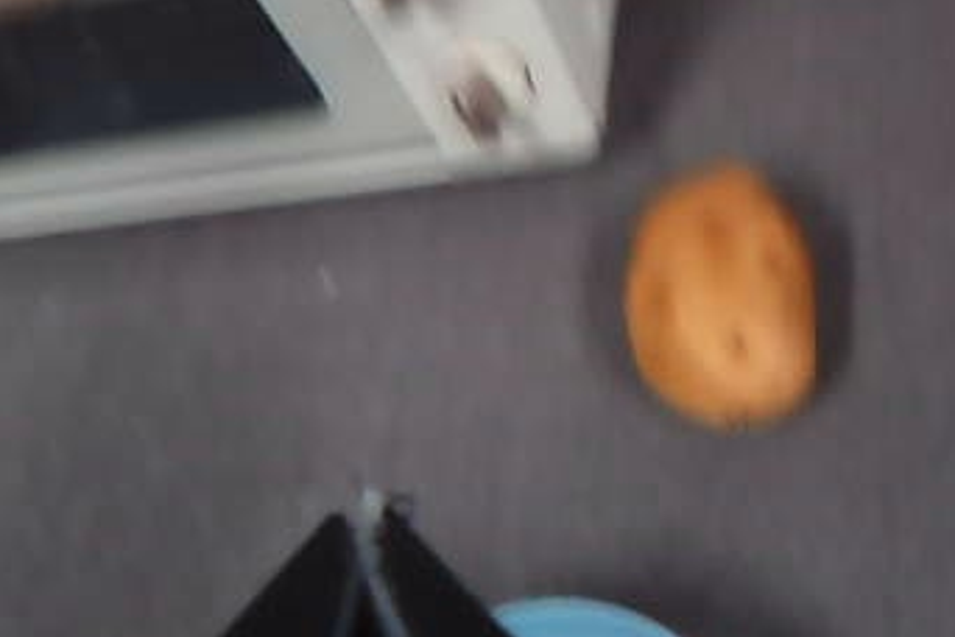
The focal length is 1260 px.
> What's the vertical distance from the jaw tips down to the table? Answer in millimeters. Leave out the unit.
297
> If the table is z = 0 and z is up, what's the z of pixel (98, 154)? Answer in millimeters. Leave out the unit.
57
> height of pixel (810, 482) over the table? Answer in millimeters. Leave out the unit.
0
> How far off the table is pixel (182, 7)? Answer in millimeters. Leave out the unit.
137
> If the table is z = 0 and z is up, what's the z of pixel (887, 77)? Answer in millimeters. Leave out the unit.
0
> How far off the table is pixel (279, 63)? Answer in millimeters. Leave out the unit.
100
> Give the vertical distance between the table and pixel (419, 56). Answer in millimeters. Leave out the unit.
96
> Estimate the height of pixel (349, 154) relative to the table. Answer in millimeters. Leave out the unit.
41
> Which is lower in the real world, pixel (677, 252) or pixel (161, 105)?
pixel (677, 252)
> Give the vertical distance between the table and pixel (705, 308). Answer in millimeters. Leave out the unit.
53
